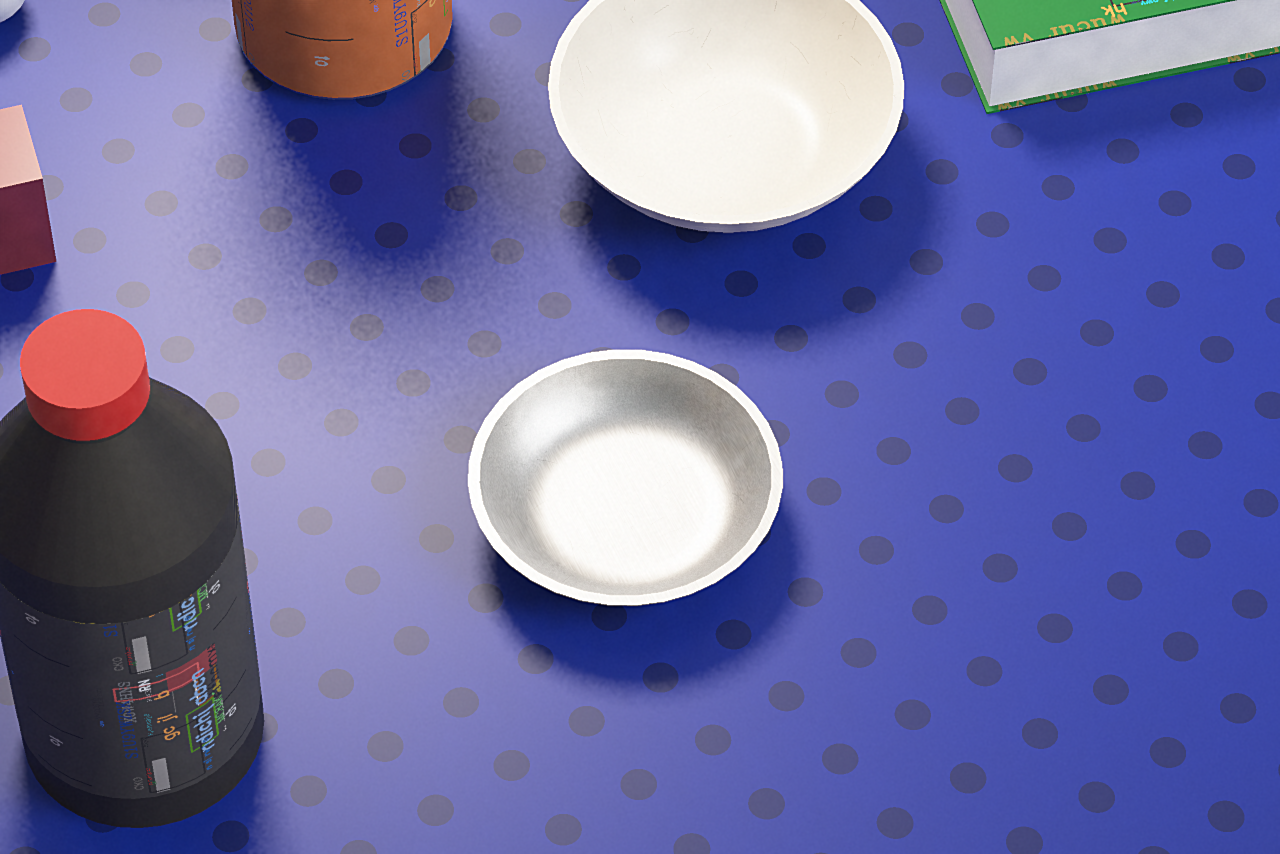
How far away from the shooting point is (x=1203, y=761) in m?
1.175

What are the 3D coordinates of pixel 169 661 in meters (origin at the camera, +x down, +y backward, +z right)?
(0.059, -1.104, -0.119)

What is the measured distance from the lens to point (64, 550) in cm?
106.8

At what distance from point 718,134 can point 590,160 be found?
49mm

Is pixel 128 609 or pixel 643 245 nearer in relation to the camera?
pixel 128 609

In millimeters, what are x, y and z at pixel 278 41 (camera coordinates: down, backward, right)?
(-114, -1293, -107)

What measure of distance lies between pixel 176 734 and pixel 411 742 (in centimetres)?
7.5

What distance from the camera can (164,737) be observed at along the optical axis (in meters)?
1.129

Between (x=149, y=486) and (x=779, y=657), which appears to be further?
(x=779, y=657)

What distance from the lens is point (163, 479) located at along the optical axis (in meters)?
1.068

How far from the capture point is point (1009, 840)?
1160 millimetres

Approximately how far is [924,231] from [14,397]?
0.269 m

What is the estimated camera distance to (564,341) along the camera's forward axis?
4.130 feet

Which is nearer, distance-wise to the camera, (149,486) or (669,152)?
(149,486)

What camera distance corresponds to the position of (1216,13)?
1.304 m

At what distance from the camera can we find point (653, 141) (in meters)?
1.298

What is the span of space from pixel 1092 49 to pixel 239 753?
0.343 meters
